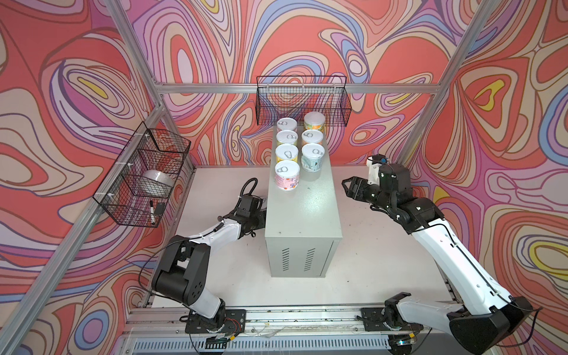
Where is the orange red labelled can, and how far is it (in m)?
(309, 136), 0.762 m
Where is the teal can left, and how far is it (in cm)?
(312, 154), 70.4 cm
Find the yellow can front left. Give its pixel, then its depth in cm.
(283, 151), 70.6 cm
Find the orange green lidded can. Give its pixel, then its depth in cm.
(315, 120), 78.3 cm
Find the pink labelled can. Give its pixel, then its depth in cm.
(285, 123), 80.7 cm
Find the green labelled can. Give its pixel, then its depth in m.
(285, 136), 0.761 m
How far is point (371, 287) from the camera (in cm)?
83.4
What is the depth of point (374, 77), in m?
0.916
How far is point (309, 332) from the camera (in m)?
0.734
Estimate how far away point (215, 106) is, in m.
1.005
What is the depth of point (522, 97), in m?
0.615
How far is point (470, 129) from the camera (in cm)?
79.2
